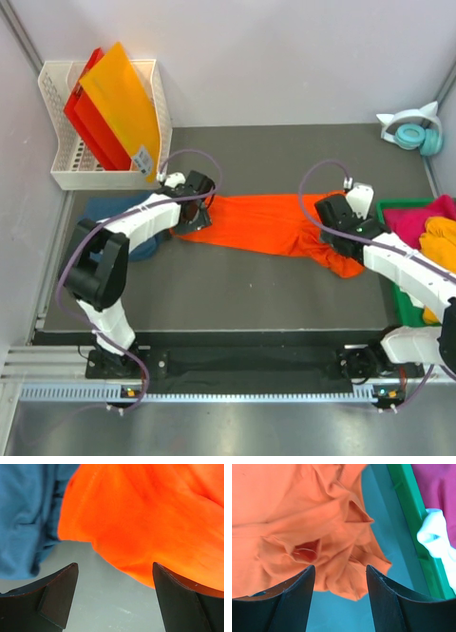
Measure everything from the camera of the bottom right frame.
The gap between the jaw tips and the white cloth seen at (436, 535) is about 4.9 in.
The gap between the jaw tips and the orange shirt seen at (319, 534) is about 2.7 in.
